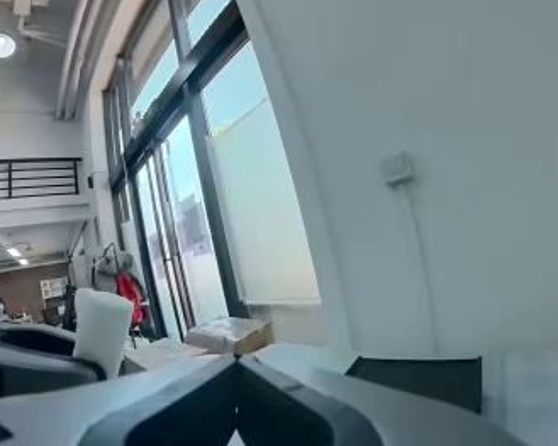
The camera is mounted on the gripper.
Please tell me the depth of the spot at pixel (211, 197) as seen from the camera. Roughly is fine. 6 feet
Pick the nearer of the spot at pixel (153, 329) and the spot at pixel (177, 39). the spot at pixel (177, 39)
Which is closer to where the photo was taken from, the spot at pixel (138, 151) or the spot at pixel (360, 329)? the spot at pixel (360, 329)
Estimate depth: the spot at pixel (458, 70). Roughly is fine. 2 feet
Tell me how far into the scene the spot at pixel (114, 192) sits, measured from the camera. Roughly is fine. 12 feet
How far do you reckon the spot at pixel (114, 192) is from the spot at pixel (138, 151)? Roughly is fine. 5 feet
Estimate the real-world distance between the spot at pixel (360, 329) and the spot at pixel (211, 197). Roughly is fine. 5 feet
